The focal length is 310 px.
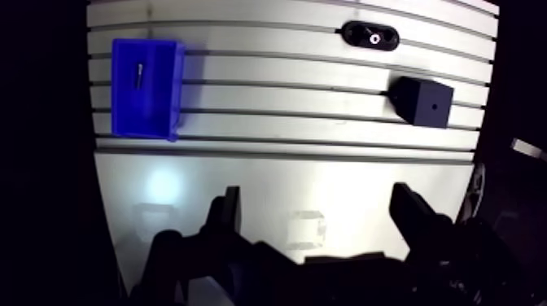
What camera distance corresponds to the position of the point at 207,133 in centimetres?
54.5

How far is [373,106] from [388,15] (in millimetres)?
169

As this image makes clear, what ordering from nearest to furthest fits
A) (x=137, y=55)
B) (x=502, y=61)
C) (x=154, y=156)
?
1. (x=137, y=55)
2. (x=154, y=156)
3. (x=502, y=61)

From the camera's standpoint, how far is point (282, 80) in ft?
1.685

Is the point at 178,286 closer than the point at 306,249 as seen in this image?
Yes

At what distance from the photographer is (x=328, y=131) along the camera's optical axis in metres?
0.553

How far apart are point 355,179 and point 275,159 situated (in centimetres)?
16.3

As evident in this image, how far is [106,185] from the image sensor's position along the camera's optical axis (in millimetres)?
561

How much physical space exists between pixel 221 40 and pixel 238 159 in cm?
20.8

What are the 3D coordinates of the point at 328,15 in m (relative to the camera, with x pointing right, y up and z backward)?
(0.110, 0.232, -0.472)

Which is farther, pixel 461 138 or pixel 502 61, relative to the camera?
pixel 502 61

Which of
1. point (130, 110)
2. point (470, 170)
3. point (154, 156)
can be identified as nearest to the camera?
point (130, 110)

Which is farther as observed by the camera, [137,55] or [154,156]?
[154,156]

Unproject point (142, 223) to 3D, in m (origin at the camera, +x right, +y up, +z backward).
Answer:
(-0.246, -0.138, -0.599)

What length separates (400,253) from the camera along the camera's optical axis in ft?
2.199

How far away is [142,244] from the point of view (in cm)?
62.0

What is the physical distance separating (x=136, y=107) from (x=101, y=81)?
0.087 meters

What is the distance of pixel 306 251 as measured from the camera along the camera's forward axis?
0.645m

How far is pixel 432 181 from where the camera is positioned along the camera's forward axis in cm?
59.4

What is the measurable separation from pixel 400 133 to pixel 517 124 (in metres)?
1.845

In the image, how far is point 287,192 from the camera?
23.08 inches

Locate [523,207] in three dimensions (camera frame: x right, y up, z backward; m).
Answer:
(2.211, -0.430, -1.921)

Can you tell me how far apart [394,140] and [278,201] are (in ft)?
0.831
